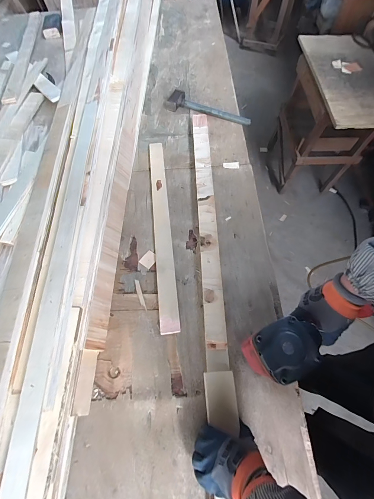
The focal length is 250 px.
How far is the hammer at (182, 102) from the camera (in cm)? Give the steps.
Edge pixels: (167, 98), (250, 121)
Physical size across the line of sight ~ 31.5 cm
Size in the image = sqrt((250 - 167)**2 + (121 - 98)**2) = 86 px
Depth = focal length * physical size / size in the image = 250 * 31.5 / 86 = 91.6 cm
